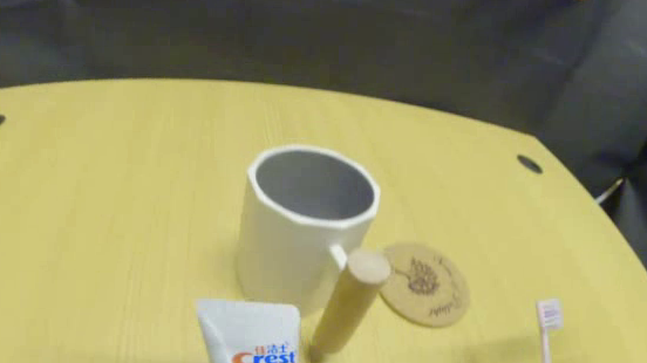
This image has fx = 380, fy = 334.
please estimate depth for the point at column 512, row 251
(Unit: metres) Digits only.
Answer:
0.397
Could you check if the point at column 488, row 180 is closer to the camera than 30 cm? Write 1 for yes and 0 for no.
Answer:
0
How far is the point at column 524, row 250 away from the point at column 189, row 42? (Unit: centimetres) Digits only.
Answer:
60.3
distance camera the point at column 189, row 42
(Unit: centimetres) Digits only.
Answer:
56.9
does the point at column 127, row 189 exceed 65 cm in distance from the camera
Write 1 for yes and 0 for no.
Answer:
0
